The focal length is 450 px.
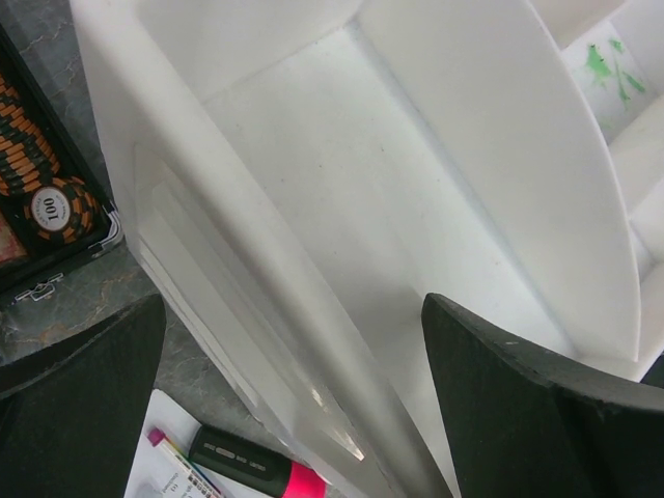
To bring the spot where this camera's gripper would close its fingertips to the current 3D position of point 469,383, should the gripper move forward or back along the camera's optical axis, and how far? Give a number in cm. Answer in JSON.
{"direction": "back", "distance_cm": 3.7}

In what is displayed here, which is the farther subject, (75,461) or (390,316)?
(390,316)

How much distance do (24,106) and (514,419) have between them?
12.14 inches

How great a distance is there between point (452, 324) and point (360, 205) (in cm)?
7.7

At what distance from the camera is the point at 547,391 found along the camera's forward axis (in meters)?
0.079

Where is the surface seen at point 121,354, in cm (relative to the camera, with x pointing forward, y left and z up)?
(10.9, 5.3, -2.7)

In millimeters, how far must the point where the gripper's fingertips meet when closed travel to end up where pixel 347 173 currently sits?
66

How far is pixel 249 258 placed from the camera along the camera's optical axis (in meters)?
0.094

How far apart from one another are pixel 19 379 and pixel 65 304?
0.793ft

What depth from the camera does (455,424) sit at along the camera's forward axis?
12.1cm

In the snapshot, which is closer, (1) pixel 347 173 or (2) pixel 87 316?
(1) pixel 347 173

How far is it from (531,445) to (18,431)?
88 mm

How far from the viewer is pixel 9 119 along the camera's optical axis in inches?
9.95

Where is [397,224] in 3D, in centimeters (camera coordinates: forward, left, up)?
(19.1, -2.7, 1.0)

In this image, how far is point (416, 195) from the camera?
19.6 centimetres

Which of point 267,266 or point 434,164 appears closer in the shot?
point 267,266

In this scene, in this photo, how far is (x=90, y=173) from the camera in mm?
272

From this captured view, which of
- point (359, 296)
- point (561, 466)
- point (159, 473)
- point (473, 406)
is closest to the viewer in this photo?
point (561, 466)

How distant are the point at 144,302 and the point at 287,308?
5.8 cm

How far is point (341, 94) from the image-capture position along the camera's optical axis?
18.8cm

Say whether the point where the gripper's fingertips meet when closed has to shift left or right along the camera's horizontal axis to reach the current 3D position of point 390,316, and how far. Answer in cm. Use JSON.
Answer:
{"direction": "right", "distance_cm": 3.6}

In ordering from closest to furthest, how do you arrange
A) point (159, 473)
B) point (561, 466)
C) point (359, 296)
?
point (561, 466)
point (359, 296)
point (159, 473)

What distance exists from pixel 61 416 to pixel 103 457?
0.024 metres

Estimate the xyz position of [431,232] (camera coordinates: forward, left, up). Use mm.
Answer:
(196, -42, 7)

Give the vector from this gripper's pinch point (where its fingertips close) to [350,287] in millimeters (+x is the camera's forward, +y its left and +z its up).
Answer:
(33, -20, 4)

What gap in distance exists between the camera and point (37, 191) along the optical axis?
0.862 ft

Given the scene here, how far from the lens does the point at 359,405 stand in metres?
0.097
